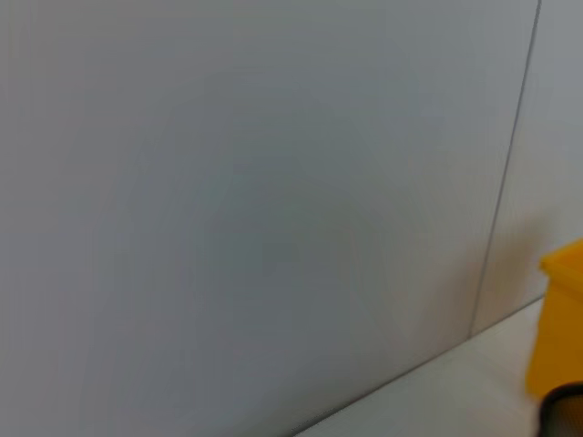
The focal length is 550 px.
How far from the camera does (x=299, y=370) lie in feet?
1.229

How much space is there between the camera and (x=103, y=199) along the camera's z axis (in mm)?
240

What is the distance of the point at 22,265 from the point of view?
23.1 centimetres

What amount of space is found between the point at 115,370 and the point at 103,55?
0.155 metres

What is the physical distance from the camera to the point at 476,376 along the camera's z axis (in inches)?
17.99

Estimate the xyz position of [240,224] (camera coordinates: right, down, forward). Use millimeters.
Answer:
(-24, 2, 293)

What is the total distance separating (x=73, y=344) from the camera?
26.1 cm

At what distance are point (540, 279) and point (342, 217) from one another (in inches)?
12.20

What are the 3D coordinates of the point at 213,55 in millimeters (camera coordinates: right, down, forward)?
(-32, -73, 244)

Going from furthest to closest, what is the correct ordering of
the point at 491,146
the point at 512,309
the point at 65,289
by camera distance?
the point at 512,309
the point at 491,146
the point at 65,289

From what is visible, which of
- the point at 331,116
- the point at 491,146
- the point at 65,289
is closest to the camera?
the point at 65,289

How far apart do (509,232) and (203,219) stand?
0.999 feet

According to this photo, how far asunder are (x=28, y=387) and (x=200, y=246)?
0.101m

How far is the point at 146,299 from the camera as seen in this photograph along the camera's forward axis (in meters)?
0.275

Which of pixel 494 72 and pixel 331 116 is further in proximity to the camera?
pixel 494 72

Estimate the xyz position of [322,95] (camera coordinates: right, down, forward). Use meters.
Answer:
(0.019, -0.066, 0.290)

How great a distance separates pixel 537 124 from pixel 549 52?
0.055m

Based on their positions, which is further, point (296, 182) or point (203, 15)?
point (296, 182)

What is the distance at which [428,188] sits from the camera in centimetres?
37.9

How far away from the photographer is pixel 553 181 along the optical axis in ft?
1.589

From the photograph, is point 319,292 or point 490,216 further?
point 490,216

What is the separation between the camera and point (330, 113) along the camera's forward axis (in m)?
0.299

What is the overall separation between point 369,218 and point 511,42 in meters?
0.151
